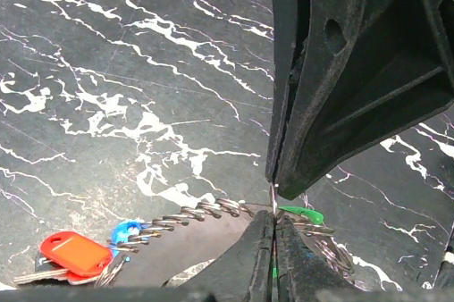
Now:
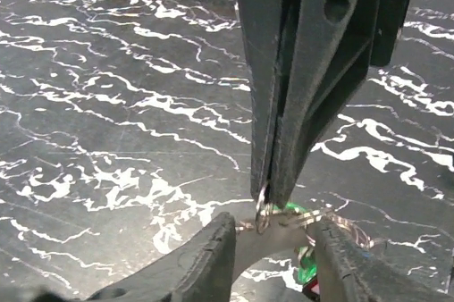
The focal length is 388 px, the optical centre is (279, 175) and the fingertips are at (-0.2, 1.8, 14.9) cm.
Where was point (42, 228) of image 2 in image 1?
[8, 142]
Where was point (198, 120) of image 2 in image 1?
[201, 56]
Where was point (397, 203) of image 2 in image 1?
[398, 186]
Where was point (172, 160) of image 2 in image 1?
[167, 94]
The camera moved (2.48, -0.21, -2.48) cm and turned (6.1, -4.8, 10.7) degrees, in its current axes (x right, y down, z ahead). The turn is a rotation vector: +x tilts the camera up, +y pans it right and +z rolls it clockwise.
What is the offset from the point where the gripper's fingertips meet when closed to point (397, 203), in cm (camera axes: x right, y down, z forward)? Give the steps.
Same point in image 1: (398, 186)
Lens distortion: small
With the camera's turn undone = (398, 186) rotated by (-6.1, 4.8, -10.7) degrees = (439, 202)
Disparity in x = 439 − 397 = 42 px
Pixels from centre = 439 − 279 = 160 px
Depth = (focal length × move right − pixels from centre × move ahead) ÷ disparity = (388 × 2.48 − 160 × (-2.48)) ÷ 42 = (962.24 − (-396.8)) ÷ 42 = 1359.04 ÷ 42 = 32.4 cm
Right of the camera = (x − centre x) × depth ÷ focal length = (397 − 279) × 32.4 ÷ 388 = 9.9 cm
Down from the camera = (y − centre y) × depth ÷ focal length = (203 − 175) × 32.4 ÷ 388 = 2.3 cm
From the fingertips = (right, down, depth) − fingertips = (9.9, 2.3, 32.4) − (-0.2, 1.8, 14.9) = (10.1, 0.5, 17.5) cm
Between the fingers? no
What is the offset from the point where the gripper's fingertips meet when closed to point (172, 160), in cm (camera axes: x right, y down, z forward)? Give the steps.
Same point in image 1: (167, 94)
Lens distortion: small
With the camera's turn undone = (167, 94) rotated by (-6.1, 4.8, -10.7) degrees = (194, 156)
Disparity in x = 194 − 172 = 22 px
Pixels from centre = 194 − 279 = -85 px
Depth = (focal length × move right − pixels from centre × move ahead) ÷ disparity = (388 × 2.48 − (-85) × (-2.48)) ÷ 22 = (962.24 − 210.8) ÷ 22 = 751.44 ÷ 22 = 34.2 cm
Right of the camera = (x − centre x) × depth ÷ focal length = (172 − 279) × 34.2 ÷ 388 = -9.4 cm
Down from the camera = (y − centre y) × depth ÷ focal length = (160 − 175) × 34.2 ÷ 388 = -1.3 cm
From the fingertips = (right, down, depth) − fingertips = (-9.4, -1.3, 34.2) − (-0.2, 1.8, 14.9) = (-9.2, -3.1, 19.3) cm
Between the fingers? no
